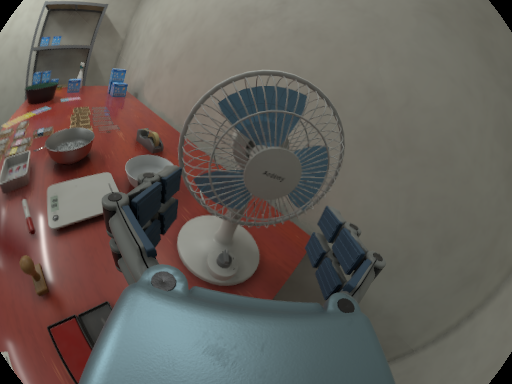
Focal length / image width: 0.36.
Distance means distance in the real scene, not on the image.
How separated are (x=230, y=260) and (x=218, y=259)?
2.5cm

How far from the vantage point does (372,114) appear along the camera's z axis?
46.6cm

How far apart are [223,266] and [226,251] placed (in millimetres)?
32

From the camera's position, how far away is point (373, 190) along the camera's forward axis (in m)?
0.522

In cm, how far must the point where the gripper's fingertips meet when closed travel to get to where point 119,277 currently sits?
31.4

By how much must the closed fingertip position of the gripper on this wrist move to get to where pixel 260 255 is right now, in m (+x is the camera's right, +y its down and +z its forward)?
(0.017, 0.153, 0.320)

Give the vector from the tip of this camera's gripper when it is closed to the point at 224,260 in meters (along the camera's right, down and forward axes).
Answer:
(-0.057, 0.119, 0.192)

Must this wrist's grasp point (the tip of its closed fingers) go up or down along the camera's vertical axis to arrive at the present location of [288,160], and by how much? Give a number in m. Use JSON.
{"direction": "up", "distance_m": 0.057}

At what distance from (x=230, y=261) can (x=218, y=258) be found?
2.5 centimetres

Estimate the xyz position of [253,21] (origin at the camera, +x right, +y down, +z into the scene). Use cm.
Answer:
(-1.2, -79.2, 58.2)

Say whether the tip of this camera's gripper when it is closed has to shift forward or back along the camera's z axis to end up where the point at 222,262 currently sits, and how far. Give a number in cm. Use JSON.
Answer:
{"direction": "forward", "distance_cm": 19.4}

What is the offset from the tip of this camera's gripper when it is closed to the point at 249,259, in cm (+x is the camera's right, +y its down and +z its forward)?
(-1.0, 14.4, 26.6)

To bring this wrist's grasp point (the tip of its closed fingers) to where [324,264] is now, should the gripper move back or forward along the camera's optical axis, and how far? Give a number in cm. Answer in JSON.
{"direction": "back", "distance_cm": 2.5}

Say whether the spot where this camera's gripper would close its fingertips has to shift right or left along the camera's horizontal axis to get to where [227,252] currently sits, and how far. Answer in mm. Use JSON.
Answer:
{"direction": "left", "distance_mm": 53}

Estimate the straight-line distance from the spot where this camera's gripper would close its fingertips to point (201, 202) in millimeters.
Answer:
164

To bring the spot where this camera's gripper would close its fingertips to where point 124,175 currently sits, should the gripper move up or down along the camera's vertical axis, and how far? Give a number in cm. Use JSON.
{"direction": "up", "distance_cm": 7.0}

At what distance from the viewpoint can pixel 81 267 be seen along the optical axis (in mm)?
216

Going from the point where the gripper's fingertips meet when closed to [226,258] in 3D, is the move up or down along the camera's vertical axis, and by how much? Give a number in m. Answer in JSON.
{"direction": "down", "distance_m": 0.115}

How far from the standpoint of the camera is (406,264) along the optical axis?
48.0 cm

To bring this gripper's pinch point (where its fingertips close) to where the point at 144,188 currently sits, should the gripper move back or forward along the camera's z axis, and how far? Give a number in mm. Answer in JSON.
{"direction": "back", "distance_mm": 60}
